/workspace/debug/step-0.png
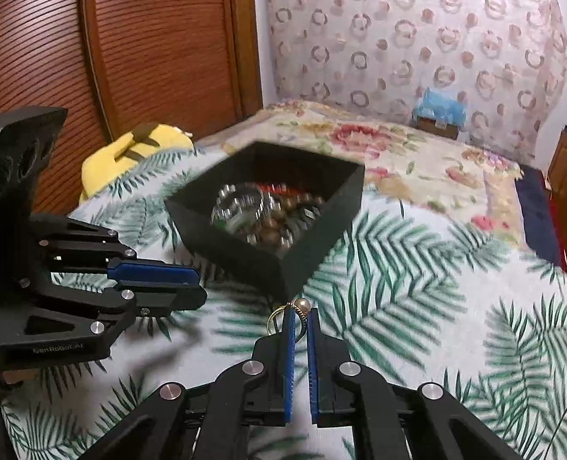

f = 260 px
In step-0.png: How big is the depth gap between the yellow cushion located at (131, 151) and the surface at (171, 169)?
Roughly 262mm
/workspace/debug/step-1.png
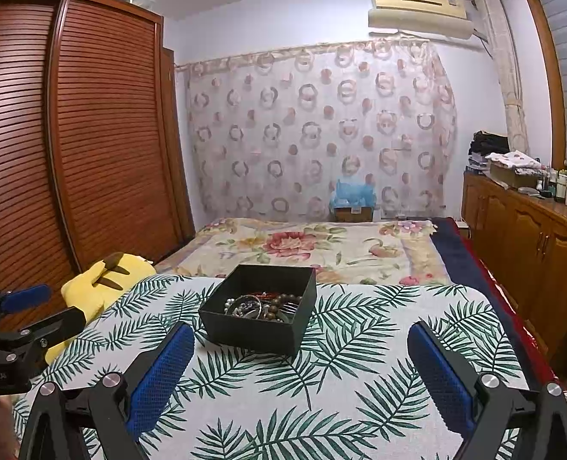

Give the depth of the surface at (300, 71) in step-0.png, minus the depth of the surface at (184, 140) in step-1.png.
-310mm
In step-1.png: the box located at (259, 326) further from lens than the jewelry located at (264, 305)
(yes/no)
No
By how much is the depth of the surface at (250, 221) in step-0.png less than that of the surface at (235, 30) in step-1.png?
1640mm
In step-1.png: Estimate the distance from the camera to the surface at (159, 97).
Roughly 1237mm
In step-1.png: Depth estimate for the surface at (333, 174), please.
Roughly 2148mm
